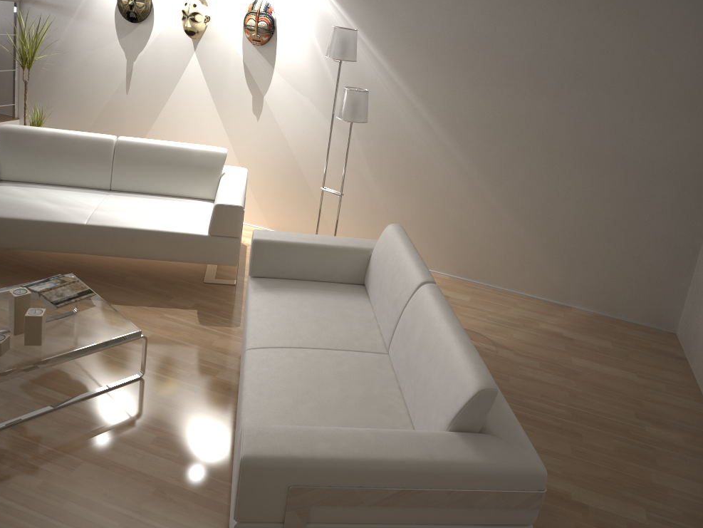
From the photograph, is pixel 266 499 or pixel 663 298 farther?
pixel 663 298

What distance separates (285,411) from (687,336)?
9.68 feet

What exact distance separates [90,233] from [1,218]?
49 centimetres

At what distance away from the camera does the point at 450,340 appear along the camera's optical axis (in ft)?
7.30

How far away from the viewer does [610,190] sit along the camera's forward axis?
4128 mm

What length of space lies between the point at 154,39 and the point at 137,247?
78.6 inches

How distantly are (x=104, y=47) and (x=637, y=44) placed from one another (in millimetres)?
4014

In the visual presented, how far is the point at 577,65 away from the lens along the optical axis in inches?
154

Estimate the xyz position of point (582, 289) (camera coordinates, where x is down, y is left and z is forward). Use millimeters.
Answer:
(172, -1608, 4408)

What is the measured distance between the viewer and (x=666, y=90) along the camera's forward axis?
382 cm

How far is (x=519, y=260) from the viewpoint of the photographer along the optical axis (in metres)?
4.47

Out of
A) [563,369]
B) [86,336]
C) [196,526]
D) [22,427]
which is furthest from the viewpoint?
[563,369]

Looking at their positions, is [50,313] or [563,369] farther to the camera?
[563,369]

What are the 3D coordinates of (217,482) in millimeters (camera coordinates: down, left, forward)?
(807, 502, 2497)

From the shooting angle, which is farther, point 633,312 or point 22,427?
point 633,312

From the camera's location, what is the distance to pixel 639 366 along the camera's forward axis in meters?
3.82

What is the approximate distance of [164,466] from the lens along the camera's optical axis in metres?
2.53

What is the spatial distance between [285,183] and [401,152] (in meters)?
0.96

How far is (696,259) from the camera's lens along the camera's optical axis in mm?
4115

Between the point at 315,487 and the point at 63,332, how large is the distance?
5.05ft

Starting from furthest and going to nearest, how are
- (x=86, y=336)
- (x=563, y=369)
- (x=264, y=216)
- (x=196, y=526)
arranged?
(x=264, y=216) > (x=563, y=369) > (x=86, y=336) > (x=196, y=526)

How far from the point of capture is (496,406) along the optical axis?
2.17 meters

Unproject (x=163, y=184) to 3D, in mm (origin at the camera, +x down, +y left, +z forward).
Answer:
(-529, 1263, 4164)
